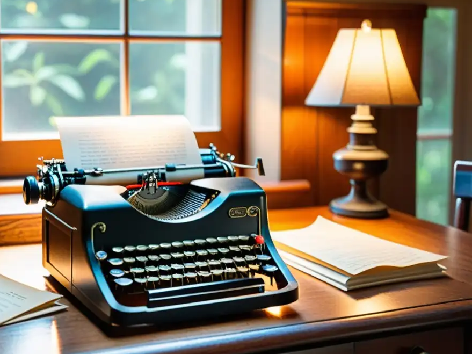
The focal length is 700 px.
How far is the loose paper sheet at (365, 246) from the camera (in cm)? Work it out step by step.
Edges: (271, 232), (446, 258)
Real size: about 37.6 cm
Size in pixels = sqrt((446 - 271)^2 + (258 - 232)^2) = 177 px
Depth = focal length * real size / size in pixels = 700 * 37.6 / 177 = 148.7 cm
